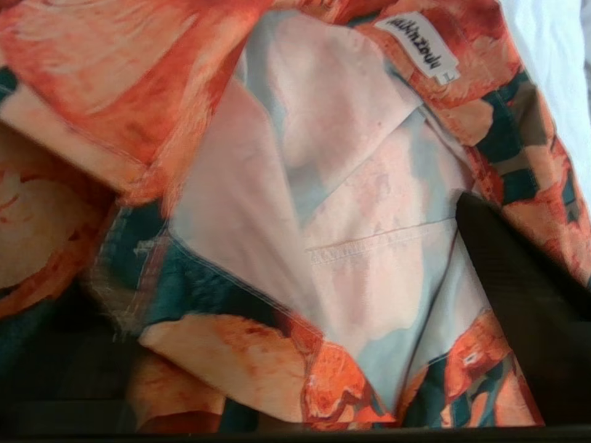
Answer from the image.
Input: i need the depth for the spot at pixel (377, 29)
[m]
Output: 0.203 m
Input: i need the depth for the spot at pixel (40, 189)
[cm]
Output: 9.9 cm
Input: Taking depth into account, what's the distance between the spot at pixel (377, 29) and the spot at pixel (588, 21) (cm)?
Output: 95.3 cm
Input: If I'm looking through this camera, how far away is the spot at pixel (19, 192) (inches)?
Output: 3.8 in
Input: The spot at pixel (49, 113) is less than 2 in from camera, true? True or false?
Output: false
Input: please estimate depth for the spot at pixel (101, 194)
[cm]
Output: 10.8 cm
